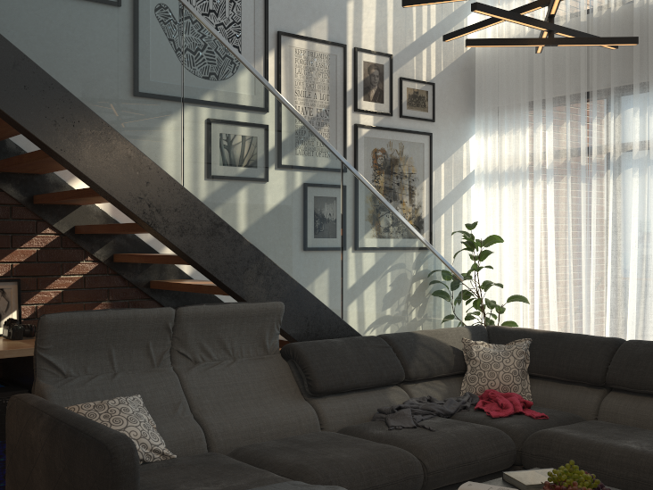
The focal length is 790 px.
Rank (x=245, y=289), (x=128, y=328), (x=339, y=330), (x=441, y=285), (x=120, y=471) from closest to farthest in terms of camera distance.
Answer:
(x=120, y=471) → (x=128, y=328) → (x=245, y=289) → (x=339, y=330) → (x=441, y=285)

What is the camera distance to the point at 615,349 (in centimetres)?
434

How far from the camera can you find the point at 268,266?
420cm

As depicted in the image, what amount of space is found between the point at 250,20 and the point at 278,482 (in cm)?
364

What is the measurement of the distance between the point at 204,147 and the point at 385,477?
1.85 m

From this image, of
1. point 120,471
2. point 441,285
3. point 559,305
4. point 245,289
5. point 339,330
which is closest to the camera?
point 120,471

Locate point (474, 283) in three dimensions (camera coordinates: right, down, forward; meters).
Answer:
(1.31, 0.34, 7.12)

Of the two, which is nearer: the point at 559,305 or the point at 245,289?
the point at 245,289

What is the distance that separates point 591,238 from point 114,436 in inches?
185

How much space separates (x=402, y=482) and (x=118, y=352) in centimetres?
137

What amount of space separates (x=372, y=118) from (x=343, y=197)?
74.7 inches

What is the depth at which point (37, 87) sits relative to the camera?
11.2ft

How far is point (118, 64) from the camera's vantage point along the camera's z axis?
3694mm

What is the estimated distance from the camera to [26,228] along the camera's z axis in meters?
4.56

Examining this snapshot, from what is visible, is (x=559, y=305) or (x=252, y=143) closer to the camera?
(x=252, y=143)

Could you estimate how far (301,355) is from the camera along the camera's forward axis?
4.01 meters

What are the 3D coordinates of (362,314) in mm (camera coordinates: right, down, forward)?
(212, 411, 4692)

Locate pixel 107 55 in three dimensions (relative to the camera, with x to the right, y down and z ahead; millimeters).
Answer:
(-1025, -885, 3660)

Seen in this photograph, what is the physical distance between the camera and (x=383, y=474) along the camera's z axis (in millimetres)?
3200

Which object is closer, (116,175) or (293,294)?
(116,175)

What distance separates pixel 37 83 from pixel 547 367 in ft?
10.1

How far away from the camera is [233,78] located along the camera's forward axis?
4109 millimetres

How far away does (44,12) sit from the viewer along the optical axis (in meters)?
3.47
